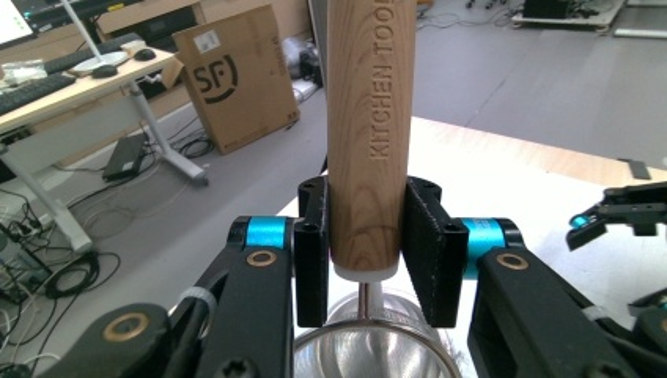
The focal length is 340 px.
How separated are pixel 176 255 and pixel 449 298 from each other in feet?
4.820

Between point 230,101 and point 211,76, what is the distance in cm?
16.2

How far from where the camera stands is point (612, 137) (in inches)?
63.26

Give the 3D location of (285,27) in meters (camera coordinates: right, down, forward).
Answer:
(-0.364, -1.255, 2.654)

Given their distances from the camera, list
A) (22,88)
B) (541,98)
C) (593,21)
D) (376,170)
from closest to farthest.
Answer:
(376,170), (22,88), (541,98), (593,21)

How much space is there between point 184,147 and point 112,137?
51.0 centimetres

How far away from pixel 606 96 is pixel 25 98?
2.695 metres

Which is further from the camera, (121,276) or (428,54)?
(428,54)

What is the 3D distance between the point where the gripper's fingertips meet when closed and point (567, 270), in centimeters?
41.9

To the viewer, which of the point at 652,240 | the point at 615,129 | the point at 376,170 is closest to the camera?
the point at 376,170

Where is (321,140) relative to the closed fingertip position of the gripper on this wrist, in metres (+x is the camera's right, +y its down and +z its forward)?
(-0.068, -0.269, 1.792)

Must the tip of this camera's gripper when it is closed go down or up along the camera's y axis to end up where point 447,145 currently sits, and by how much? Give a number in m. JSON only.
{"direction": "up", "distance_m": 0.089}

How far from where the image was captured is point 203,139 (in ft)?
6.822

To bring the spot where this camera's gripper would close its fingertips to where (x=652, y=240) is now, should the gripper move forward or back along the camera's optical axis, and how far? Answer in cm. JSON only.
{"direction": "forward", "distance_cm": 31.7}

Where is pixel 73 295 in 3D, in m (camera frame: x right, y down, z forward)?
(-0.974, 0.403, 1.270)

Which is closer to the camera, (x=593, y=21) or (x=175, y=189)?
(x=175, y=189)

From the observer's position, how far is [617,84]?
1.981m

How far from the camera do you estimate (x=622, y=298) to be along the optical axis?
379mm

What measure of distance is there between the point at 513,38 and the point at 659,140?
5.125 feet

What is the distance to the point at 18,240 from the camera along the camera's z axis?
1255 millimetres

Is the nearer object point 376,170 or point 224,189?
point 376,170

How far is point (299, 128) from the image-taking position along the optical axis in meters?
2.043

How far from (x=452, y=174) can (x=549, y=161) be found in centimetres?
17.8

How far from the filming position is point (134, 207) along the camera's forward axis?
164.9cm

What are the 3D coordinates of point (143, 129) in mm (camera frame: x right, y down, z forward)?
(-1211, -374, 2180)

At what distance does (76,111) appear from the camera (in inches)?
60.67

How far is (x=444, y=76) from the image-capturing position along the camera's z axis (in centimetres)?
236.5
